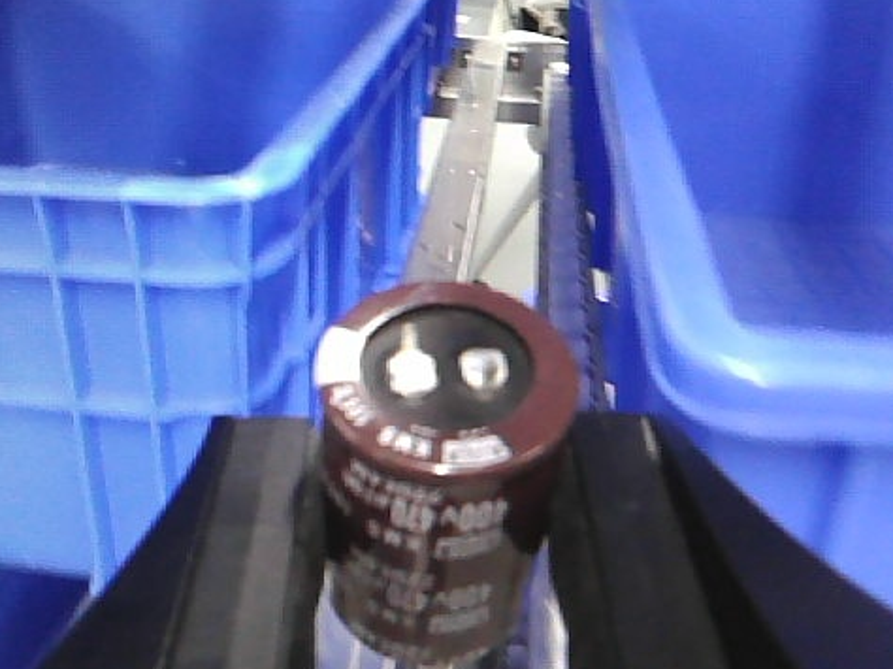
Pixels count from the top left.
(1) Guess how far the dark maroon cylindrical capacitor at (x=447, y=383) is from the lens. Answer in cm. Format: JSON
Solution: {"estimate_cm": 9.8}
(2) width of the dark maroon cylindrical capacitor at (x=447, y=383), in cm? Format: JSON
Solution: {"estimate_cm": 2.4}
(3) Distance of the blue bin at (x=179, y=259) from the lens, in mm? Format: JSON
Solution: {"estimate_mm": 275}
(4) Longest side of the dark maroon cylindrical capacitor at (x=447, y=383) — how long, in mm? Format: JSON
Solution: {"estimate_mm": 42}
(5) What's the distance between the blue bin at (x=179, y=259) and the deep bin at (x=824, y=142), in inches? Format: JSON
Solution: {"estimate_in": 19.5}
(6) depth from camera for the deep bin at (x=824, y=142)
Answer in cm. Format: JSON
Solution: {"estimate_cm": 63.4}
